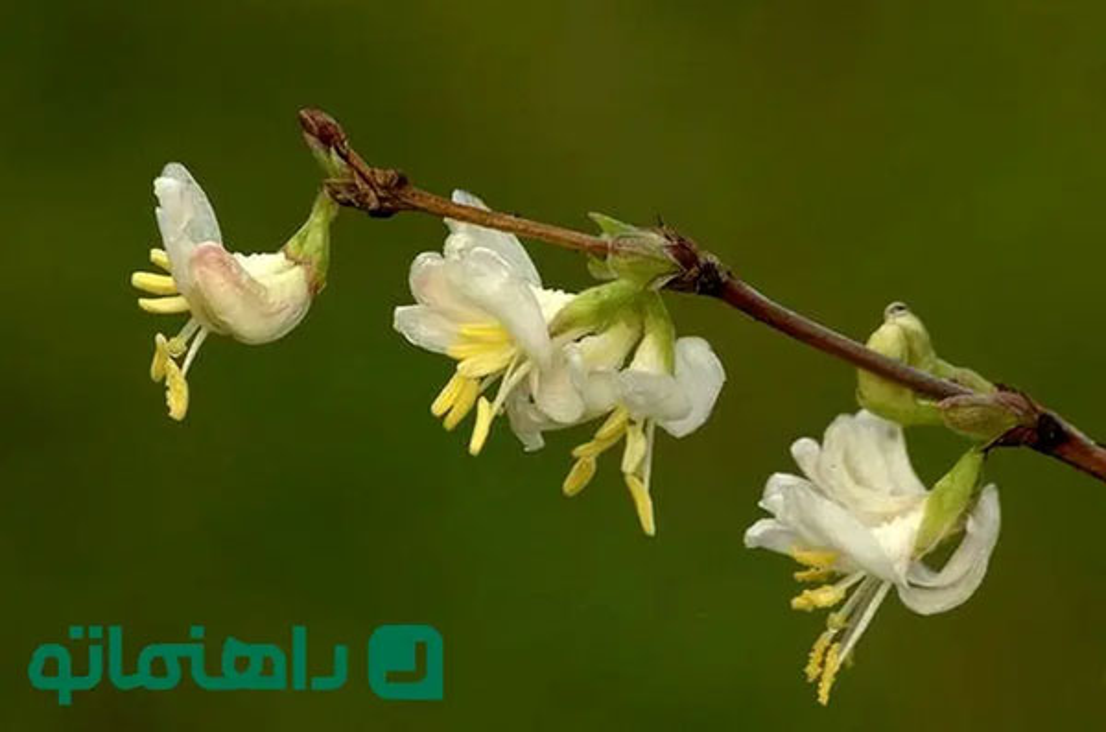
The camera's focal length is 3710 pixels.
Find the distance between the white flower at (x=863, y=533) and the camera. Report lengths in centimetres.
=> The camera is 32.9 centimetres from the white flower at (x=863, y=533).
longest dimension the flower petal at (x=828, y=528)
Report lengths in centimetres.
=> I make the flower petal at (x=828, y=528) about 1.4 centimetres.
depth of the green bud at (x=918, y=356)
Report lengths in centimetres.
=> I'd say 33.8 centimetres.
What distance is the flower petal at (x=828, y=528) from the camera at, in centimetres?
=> The camera is 32.8 centimetres from the flower petal at (x=828, y=528).
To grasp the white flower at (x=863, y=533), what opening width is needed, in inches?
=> Close to 0.9 inches.
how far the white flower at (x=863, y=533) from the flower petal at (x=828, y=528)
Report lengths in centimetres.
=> Just about 0.4 centimetres.
